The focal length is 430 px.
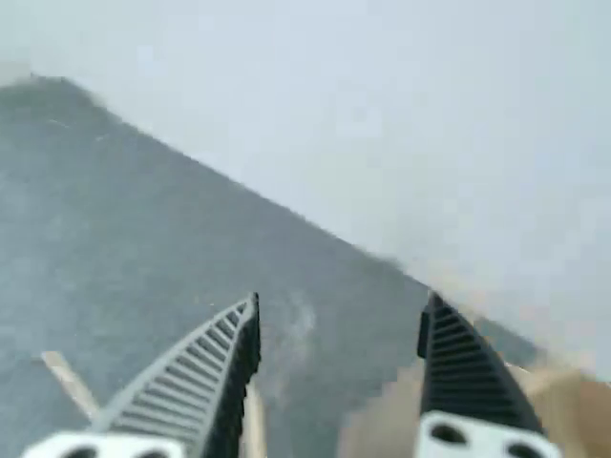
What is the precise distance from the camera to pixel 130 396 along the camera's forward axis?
8.4 cm

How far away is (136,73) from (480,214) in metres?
0.44

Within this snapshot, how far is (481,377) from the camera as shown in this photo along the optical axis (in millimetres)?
89

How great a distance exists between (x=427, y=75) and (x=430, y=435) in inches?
15.87

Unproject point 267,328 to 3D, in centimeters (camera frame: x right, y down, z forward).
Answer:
(-3.7, 10.2, 44.3)

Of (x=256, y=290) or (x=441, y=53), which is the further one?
(x=256, y=290)

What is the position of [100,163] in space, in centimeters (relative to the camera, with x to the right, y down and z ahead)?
(-23.7, -7.6, 50.3)

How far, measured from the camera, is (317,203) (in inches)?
22.27

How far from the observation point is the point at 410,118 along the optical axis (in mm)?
450

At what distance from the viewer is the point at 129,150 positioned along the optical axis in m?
0.53

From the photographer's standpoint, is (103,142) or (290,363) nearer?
(290,363)

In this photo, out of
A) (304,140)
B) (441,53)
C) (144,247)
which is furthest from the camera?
(304,140)

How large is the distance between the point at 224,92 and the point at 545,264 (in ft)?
1.40

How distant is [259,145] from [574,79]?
0.33 metres

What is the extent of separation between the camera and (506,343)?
0.58 metres

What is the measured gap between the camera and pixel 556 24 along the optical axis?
1.169ft

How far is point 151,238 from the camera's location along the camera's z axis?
462 millimetres

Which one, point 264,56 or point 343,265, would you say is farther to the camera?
point 343,265

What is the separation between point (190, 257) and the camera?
46.5 cm

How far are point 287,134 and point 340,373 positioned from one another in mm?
277

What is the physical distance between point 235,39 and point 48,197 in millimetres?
258

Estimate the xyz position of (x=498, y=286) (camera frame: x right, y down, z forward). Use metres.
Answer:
(0.249, 0.074, 0.554)

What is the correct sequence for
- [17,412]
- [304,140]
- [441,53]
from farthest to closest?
[304,140], [441,53], [17,412]
